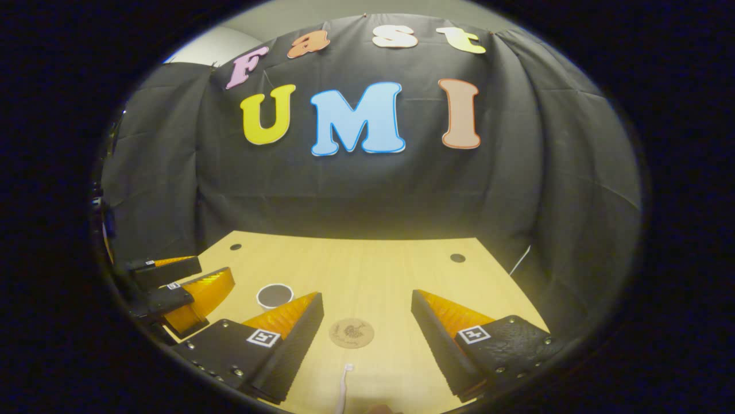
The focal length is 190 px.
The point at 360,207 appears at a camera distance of 27.7 inches.
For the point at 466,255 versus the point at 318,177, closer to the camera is the point at 466,255.
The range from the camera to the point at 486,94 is 17.3 inches.
